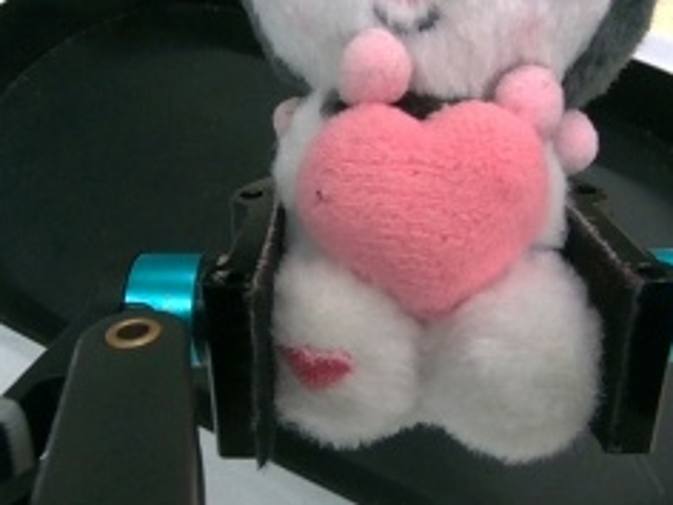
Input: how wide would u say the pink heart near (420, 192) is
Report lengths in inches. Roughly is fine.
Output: 1 inch
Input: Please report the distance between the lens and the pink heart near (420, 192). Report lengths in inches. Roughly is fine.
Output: 3 inches
